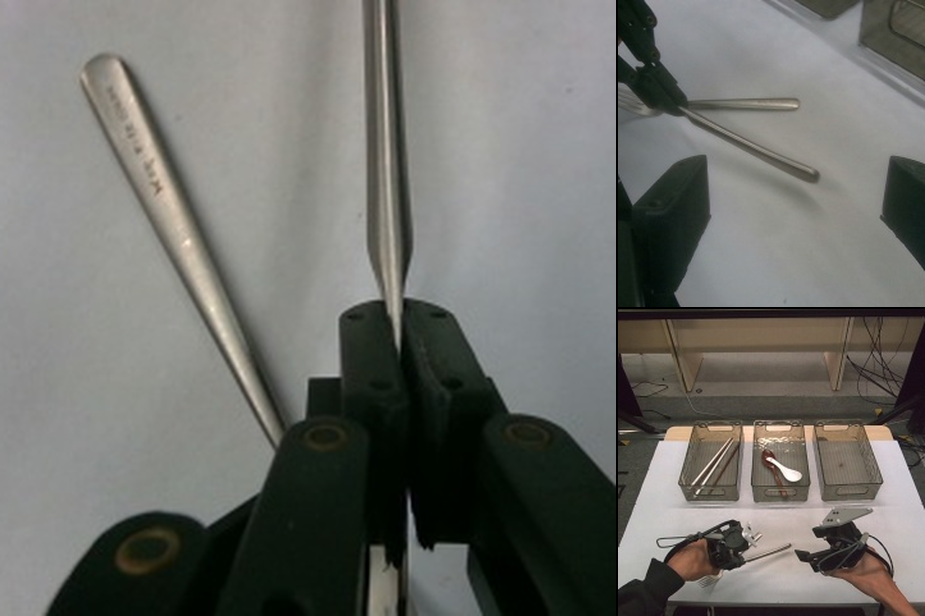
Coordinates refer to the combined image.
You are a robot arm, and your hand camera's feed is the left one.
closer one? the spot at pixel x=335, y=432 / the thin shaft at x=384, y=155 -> spot at pixel x=335, y=432
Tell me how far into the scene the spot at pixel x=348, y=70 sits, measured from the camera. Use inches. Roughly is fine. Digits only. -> 6
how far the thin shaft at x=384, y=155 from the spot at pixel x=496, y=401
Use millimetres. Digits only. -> 46
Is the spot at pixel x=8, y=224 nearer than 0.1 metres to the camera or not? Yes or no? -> no
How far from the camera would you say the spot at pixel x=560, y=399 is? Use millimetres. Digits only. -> 139
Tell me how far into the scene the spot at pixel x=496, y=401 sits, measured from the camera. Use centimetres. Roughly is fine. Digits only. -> 7
